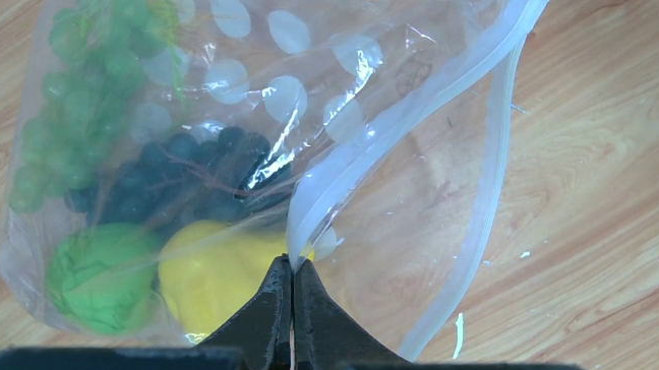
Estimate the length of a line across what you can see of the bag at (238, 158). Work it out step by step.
Physical size ≈ 32.1 cm
Opposite edges: (14, 146), (504, 173)
Apparent size = √((504 - 14)² + (173 - 146)²) = 491 px
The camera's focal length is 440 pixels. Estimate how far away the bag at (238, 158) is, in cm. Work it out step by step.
Depth = focal length × physical size / apparent size = 440 × 32.1 / 491 = 28.8 cm
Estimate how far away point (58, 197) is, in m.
0.28
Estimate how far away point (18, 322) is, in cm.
30.9
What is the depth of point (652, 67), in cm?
27.4
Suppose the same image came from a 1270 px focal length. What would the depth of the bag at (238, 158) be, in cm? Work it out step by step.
Depth = focal length × physical size / apparent size = 1270 × 32.1 / 491 = 83.0 cm
